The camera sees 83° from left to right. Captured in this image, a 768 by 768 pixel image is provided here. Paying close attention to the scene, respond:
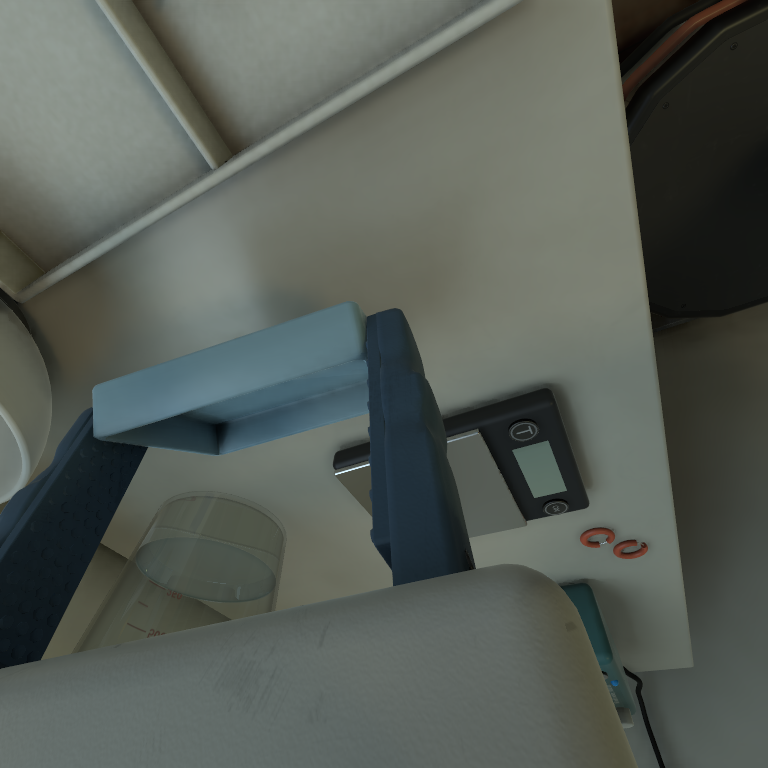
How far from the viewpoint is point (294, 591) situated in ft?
1.358

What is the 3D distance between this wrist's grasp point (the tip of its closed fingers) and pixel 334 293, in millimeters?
75

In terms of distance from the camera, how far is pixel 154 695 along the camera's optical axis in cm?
5.3

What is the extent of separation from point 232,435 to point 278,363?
0.084 metres

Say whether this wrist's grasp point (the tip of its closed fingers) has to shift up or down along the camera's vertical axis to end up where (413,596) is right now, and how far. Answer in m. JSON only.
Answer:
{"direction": "down", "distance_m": 0.039}

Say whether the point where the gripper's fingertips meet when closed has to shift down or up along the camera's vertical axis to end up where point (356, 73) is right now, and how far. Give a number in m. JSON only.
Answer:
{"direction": "up", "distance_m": 0.090}

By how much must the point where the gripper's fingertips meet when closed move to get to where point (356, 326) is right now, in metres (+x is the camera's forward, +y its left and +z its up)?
(-0.015, 0.005, 0.004)

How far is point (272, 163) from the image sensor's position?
166mm

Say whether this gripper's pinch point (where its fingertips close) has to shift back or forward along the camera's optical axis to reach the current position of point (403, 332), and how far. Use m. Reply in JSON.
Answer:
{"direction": "back", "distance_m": 0.020}

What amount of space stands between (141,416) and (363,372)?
0.262ft

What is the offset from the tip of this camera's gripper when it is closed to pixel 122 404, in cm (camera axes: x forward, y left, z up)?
(-0.3, 7.9, -1.9)

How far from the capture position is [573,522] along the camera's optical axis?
0.316 m

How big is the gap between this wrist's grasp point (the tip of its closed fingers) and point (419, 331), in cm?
8.1

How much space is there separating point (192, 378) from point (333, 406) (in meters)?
0.067

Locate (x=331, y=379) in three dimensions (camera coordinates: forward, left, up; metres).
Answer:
(0.173, 0.021, 0.002)

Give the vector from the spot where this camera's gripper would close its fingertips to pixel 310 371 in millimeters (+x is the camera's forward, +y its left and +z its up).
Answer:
(-15, 18, -9)

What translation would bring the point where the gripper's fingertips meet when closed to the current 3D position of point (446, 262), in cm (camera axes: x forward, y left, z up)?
(5.3, -3.0, 4.1)

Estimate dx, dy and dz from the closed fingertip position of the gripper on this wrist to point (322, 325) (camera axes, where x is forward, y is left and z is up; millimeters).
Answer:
(-13, 15, 4)

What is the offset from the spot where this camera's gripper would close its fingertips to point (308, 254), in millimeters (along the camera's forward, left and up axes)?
(53, 31, 45)

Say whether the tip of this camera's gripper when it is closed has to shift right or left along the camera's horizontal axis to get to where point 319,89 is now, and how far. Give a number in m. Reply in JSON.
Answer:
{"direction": "left", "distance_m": 0.019}
